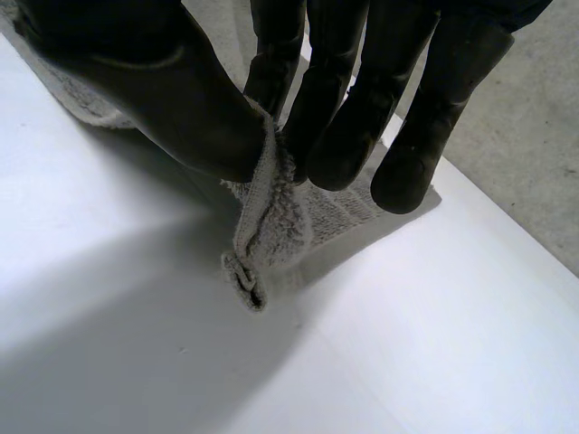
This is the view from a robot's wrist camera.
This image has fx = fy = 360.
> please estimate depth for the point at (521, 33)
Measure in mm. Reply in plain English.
The photo places the point at (521, 33) at a depth of 535 mm.
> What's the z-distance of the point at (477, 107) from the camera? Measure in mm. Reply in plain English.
Relative to the camera, the point at (477, 107) sits at a depth of 590 mm.
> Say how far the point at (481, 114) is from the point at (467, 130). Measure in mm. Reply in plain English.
distance from the point at (481, 114) to the point at (467, 130) is roughly 33 mm
